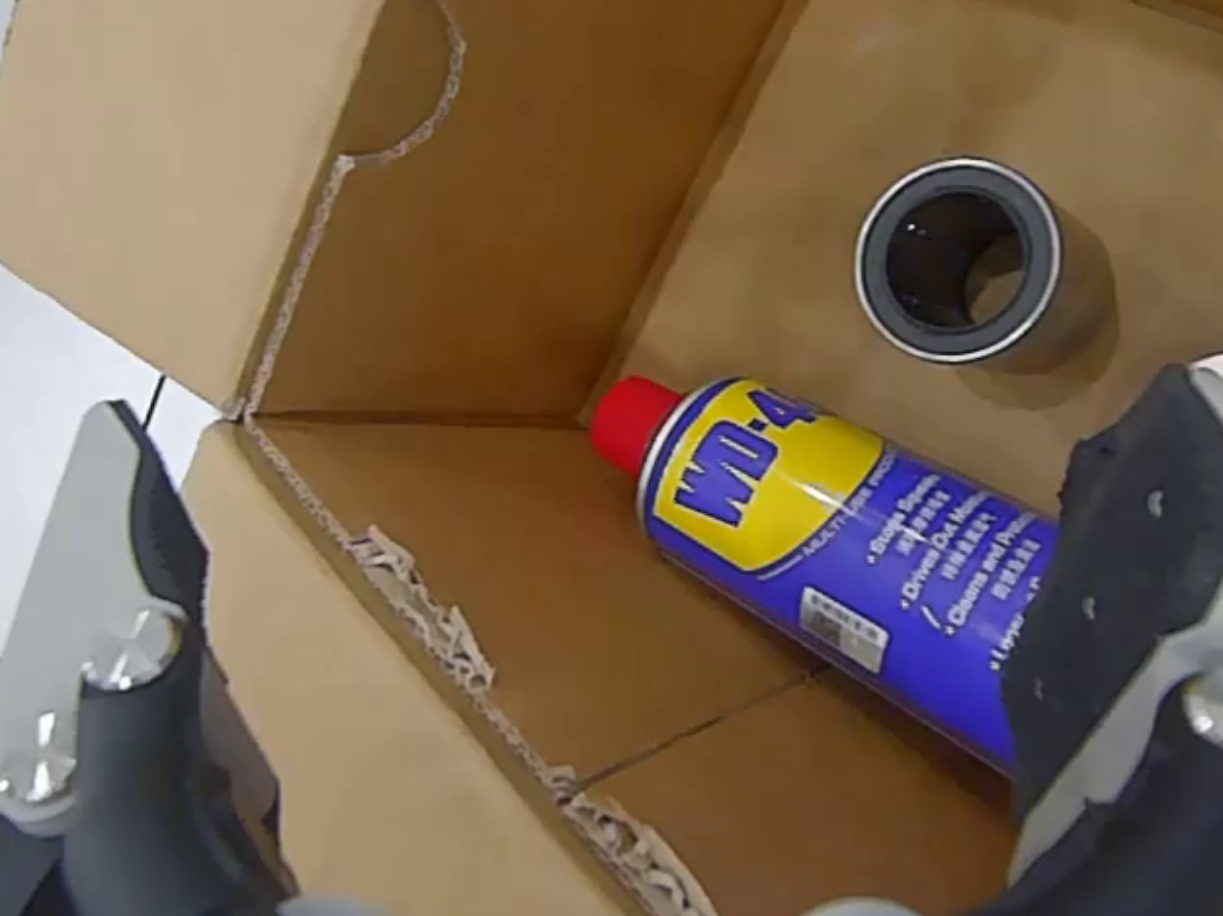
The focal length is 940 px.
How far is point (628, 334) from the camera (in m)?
0.373
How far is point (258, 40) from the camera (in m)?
0.253
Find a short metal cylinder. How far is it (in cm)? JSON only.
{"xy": [971, 268], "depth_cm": 27.8}
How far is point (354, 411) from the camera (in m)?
0.296
